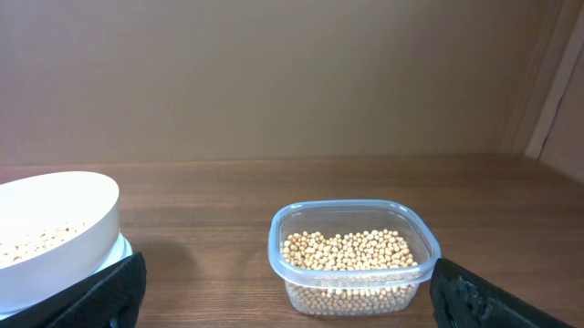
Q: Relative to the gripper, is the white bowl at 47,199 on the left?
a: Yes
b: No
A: a
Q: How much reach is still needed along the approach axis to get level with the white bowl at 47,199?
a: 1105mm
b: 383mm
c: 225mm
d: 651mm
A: c
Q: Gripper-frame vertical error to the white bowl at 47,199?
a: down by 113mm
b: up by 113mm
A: a
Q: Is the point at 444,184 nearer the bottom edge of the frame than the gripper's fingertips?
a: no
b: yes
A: a
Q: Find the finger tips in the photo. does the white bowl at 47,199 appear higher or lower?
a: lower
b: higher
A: b
